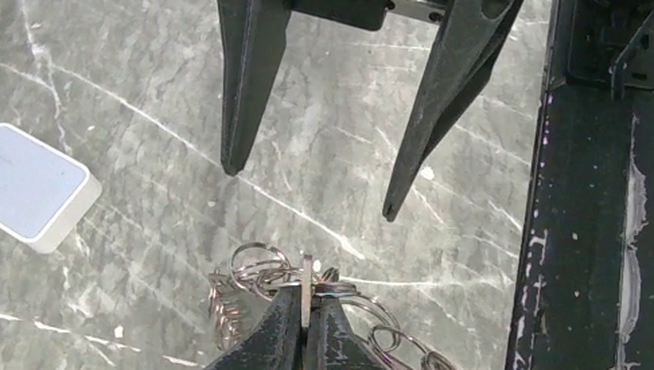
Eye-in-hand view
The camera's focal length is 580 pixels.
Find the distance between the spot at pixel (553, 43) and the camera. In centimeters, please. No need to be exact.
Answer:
47 cm.
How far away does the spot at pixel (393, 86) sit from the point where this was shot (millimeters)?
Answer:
469 mm.
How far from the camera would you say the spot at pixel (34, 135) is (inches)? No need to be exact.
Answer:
19 in.
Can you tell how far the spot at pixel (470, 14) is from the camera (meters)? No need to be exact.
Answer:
0.18 m.
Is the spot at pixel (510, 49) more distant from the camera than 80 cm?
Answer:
No.
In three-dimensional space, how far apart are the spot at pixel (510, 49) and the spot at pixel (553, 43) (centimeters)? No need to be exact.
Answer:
3 cm.
